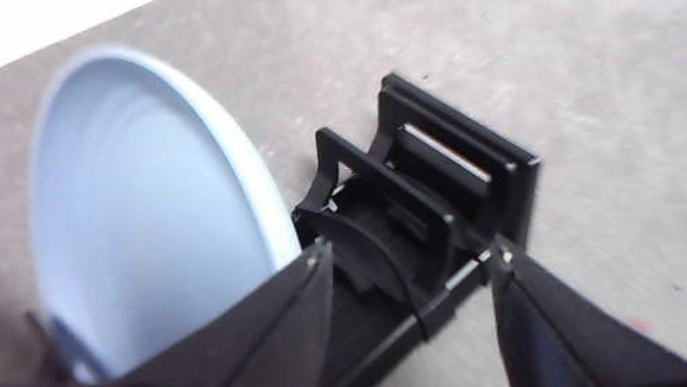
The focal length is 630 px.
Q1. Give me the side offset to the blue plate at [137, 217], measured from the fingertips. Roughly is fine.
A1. I need to move sideways to line up with the blue plate at [137, 217], and the move is 12cm left.

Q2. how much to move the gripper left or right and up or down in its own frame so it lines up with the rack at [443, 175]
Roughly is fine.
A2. In the end effector's frame, pointing the fingers straight at the rack at [443, 175] calls for a shift of 2cm right and 9cm down.

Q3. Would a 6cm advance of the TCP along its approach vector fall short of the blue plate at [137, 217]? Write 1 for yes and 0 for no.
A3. 1

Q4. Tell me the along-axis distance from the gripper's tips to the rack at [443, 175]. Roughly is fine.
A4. Along the gripper's pointing direction, the rack at [443, 175] lies ahead of the fingertips by 23cm.

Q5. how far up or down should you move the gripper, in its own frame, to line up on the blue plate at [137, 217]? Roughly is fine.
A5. The up/down move of the end effector in its own frame that lines it up with the blue plate at [137, 217] is 6cm down.

